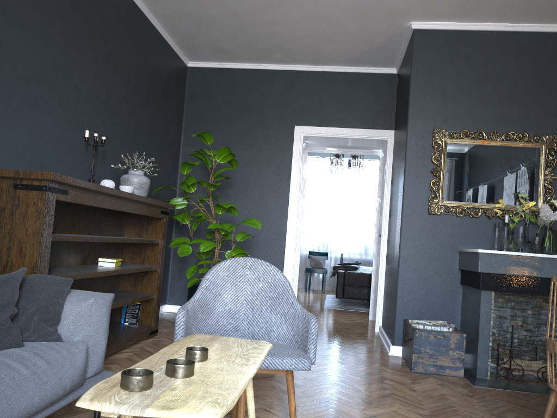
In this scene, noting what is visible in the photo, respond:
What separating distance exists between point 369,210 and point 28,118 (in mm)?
7778

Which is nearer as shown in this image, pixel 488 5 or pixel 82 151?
pixel 82 151

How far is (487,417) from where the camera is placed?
2.76 metres

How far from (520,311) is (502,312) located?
15cm

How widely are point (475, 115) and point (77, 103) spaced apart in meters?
3.32

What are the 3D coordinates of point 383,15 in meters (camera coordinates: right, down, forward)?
(0.94, -1.80, 4.32)

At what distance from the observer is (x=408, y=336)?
3.91m

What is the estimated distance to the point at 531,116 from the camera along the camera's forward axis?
13.9ft

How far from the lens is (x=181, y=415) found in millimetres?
964

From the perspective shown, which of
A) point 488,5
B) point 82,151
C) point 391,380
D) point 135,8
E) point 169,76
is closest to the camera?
point 391,380

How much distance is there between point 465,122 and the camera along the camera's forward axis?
4.31 m

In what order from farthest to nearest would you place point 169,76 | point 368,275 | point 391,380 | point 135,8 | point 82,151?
point 368,275, point 169,76, point 135,8, point 82,151, point 391,380

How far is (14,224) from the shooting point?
253 centimetres

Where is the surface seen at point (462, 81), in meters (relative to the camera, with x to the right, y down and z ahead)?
(1.65, -1.22, 4.34)

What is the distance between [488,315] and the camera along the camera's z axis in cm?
365

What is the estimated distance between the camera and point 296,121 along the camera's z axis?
5.65 meters

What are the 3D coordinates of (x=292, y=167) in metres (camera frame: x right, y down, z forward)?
(0.16, -0.57, 5.58)

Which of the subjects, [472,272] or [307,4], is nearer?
[472,272]

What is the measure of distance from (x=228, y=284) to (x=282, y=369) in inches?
19.5

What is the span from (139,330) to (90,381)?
1.92m

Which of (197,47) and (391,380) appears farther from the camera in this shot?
(197,47)

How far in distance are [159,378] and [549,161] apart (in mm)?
4084

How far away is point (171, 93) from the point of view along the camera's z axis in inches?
212
